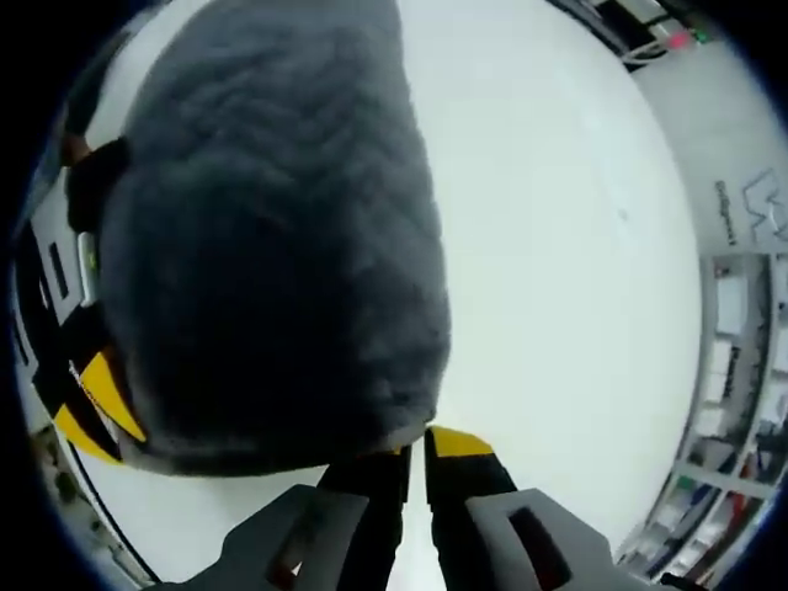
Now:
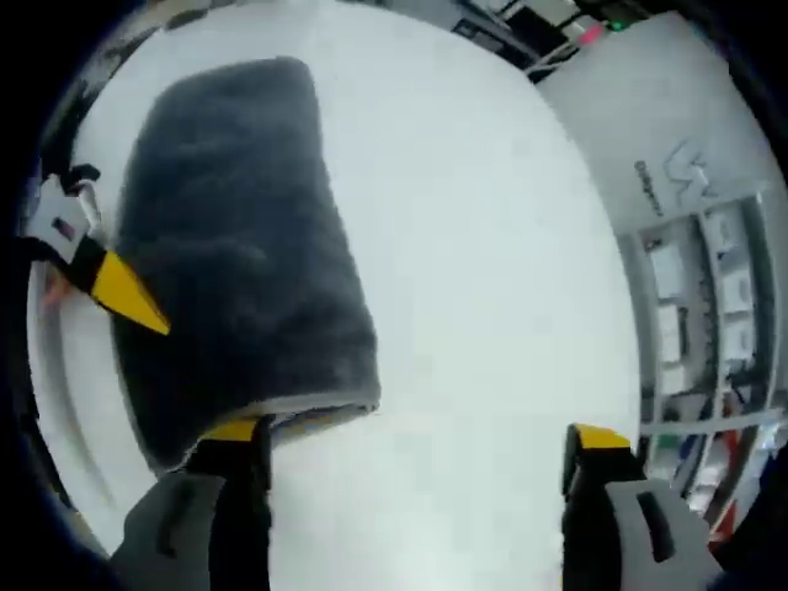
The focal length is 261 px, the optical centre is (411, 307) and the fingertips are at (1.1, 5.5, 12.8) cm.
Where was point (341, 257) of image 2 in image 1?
[420, 207]
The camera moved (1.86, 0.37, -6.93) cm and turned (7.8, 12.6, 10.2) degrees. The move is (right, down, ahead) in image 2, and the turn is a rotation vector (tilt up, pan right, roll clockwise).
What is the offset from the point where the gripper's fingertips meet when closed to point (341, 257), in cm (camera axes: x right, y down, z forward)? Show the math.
Same point in image 1: (420, 207)
Lens distortion: too large to triangulate
Depth ≈ 15.3 cm
Right of the camera = (x − centre x) × depth / focal length = (341 − 411) × 15.3 / 261 = -4.1 cm
Down from the camera = (y − centre y) × depth / focal length = (257 − 307) × 15.3 / 261 = -2.9 cm
Offset = (right, down, depth) − fingertips = (-4.1, -2.9, 15.3) − (1.1, 5.5, 12.8) = (-5.2, -8.4, 2.5) cm
Between the fingers? no
